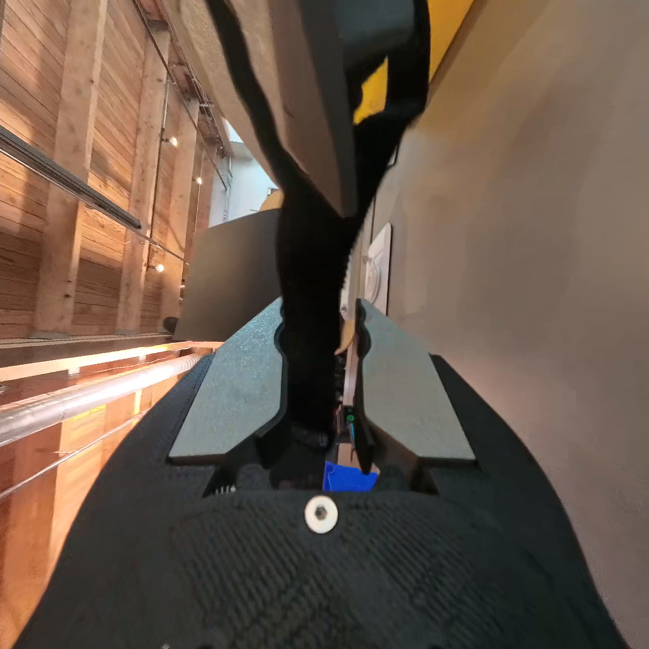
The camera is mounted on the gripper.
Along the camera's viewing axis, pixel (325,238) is 9.1 centimeters out.
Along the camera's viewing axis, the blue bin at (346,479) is 38.3 centimeters out.
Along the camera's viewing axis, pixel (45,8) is 250.3 centimeters out.
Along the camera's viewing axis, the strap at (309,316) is 10.3 centimeters out.
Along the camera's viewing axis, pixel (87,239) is 323.7 centimeters out.
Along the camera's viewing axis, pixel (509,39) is 25.3 centimeters out.
